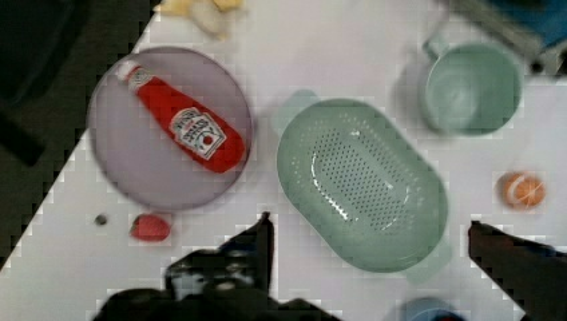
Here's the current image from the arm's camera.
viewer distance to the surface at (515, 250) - 5.5 in.
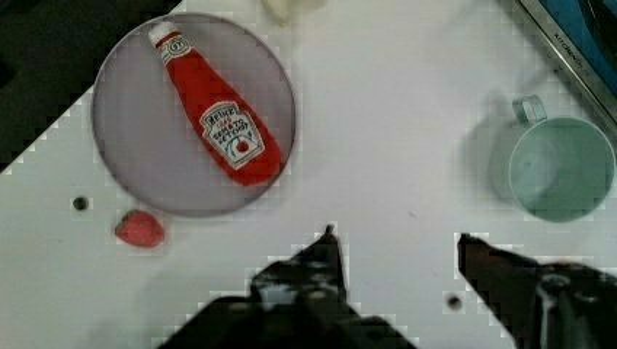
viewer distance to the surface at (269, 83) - 21.6 in.
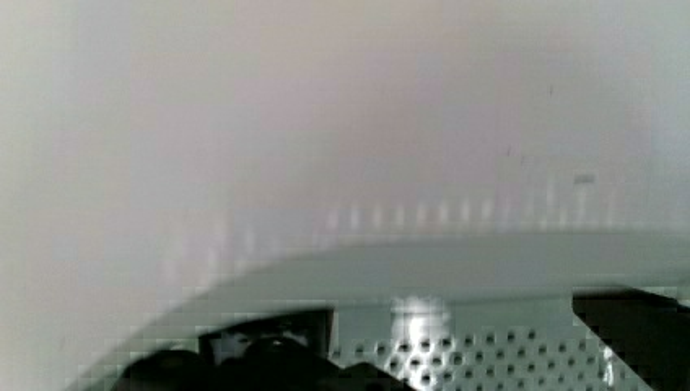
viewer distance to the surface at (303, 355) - 4.0 in.
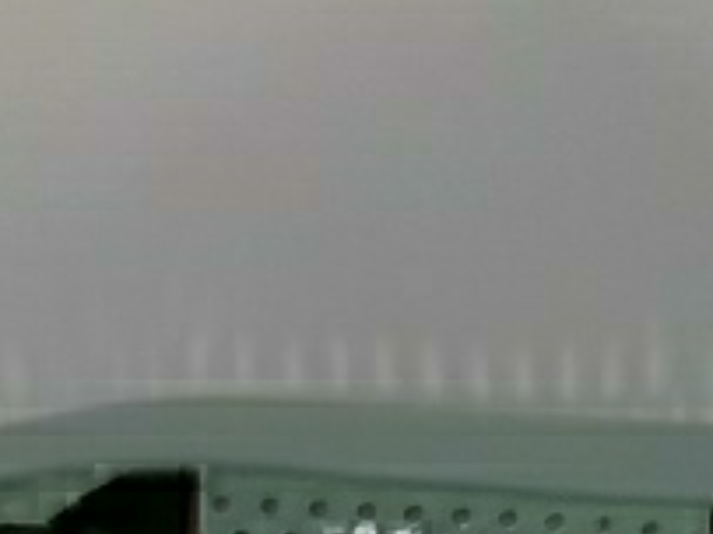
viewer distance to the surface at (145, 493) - 5.3 in.
